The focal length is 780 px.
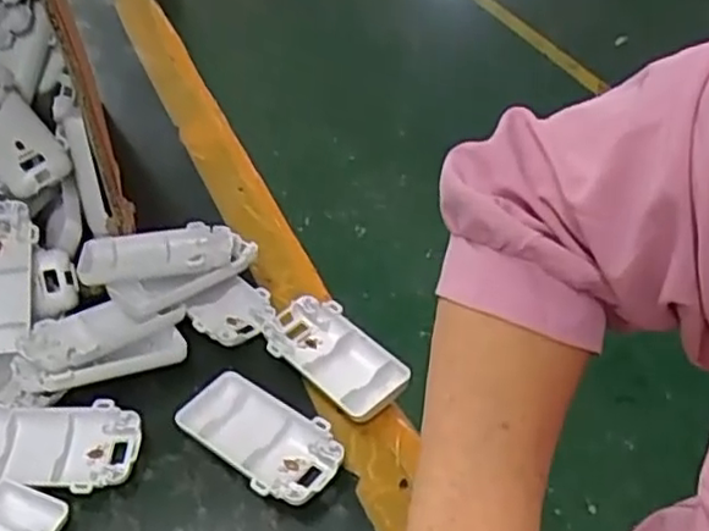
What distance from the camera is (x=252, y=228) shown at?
0.573m

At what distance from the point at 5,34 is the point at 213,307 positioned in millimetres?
232

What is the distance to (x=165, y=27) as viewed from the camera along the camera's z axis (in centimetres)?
81.9

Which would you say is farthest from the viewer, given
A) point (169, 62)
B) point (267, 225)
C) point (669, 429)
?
point (669, 429)

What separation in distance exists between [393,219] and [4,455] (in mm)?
1222

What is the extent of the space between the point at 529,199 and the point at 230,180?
0.332m

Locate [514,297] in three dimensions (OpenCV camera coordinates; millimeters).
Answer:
(69, 14, 337)

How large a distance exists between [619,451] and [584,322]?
935 millimetres

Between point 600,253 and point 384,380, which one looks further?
point 384,380

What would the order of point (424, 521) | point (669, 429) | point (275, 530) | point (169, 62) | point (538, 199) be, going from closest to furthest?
point (424, 521) < point (538, 199) < point (275, 530) < point (169, 62) < point (669, 429)

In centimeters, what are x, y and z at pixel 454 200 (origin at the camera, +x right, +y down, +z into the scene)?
(4.5, -2.9, 35.2)

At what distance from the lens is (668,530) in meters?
0.446

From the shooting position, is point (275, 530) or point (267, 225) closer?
point (275, 530)

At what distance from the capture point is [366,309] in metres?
1.462

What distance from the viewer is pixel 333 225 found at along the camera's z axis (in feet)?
5.199

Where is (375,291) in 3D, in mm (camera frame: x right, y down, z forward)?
(41, 49, 1480)

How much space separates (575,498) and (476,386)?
0.927 metres

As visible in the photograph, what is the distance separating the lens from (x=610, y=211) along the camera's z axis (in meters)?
0.306

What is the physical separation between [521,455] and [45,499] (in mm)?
252

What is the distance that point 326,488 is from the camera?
1.353 ft

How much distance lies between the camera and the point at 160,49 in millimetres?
784

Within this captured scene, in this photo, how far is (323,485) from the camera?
0.406m
